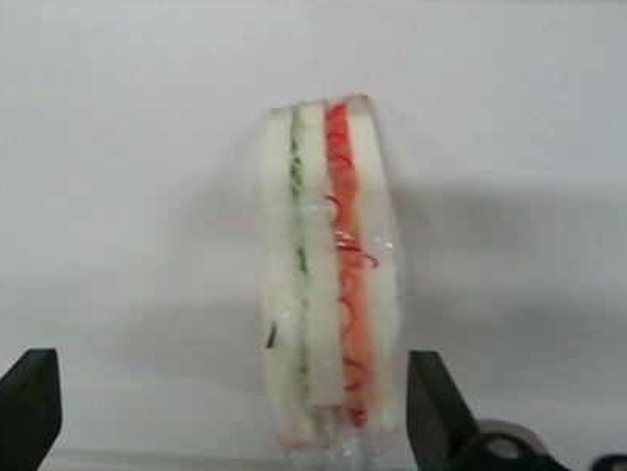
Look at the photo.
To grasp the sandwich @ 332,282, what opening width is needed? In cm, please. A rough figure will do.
Just about 5 centimeters.
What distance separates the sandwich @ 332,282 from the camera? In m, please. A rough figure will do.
The camera is 0.22 meters from the sandwich @ 332,282.
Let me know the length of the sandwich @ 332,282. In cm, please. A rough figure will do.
Roughly 14 centimeters.
